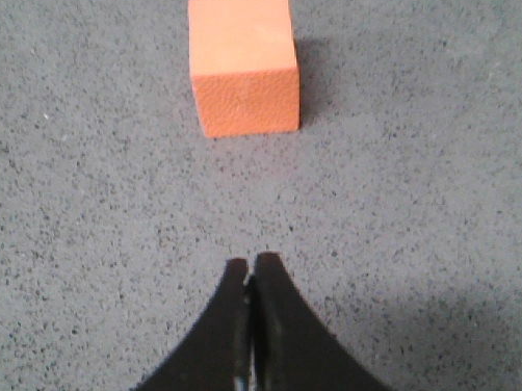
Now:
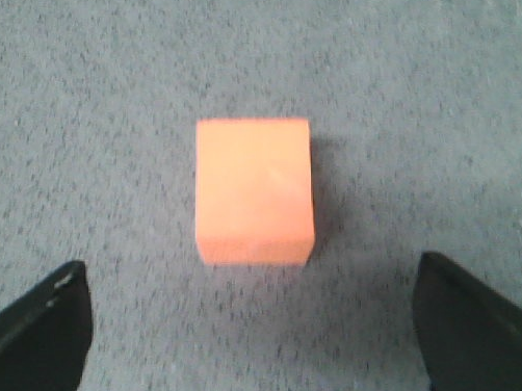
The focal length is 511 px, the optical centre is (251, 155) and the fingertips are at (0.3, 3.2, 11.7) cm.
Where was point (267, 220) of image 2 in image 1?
[254, 57]
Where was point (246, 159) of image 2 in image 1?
[233, 19]
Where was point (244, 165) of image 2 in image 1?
[232, 23]
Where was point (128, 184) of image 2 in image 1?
[133, 86]
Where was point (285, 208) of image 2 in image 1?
[270, 49]
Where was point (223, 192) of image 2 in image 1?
[213, 42]
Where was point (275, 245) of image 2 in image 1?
[263, 81]
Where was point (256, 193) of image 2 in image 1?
[243, 40]
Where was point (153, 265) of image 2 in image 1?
[158, 143]
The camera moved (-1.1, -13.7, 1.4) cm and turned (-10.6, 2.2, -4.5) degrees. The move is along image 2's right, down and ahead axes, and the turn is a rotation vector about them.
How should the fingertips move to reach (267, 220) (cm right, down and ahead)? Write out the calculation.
In image 1: (254, 57)
Lens distortion: small
Without the rotation = (254, 57) rotated by (10.6, -2.2, 4.5) degrees = (246, -46)
Shift in y = -46 - 220 = -266 px
Pixels from centre = -46 - 155 = -201 px
Depth = (focal length × move down - pixels from centre × move ahead) / shift = (511 × (-13.7) - (-201) × 1.4) / (-266) = (-7000.7 - (-281.4)) / (-266) = -6719.3 / (-266) = 25.3 cm
Right of the camera = (x - centre x) × depth / focal length = (267 - 251) × 25.3 / 511 = 0.8 cm
Down from the camera = (y - centre y) × depth / focal length = (220 - 155) × 25.3 / 511 = 3.2 cm
Offset = (right, down, depth) - fingertips = (0.8, 3.2, 25.3) - (0.3, 3.2, 11.7) = (0.5, 0.0, 13.6) cm
Between the fingers? no
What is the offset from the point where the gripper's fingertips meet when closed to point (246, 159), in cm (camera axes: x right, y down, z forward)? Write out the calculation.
In image 1: (233, 19)
Lens distortion: small
Without the rotation = (233, 19) rotated by (10.6, -2.2, 4.5) degrees = (227, -91)
Shift in y = -91 - 159 = -250 px
Pixels from centre = -91 - 155 = -246 px
Depth = (focal length × move down - pixels from centre × move ahead) / shift = (511 × (-13.7) - (-246) × 1.4) / (-250) = (-7000.7 - (-344.4)) / (-250) = -6656.3 / (-250) = 26.6 cm
Right of the camera = (x - centre x) × depth / focal length = (246 - 251) × 26.6 / 511 = -0.3 cm
Down from the camera = (y - centre y) × depth / focal length = (159 - 155) × 26.6 / 511 = 0.2 cm
Offset = (right, down, depth) - fingertips = (-0.3, 0.2, 26.6) - (0.3, 3.2, 11.7) = (-0.6, -3.0, 14.9) cm
Between the fingers? no
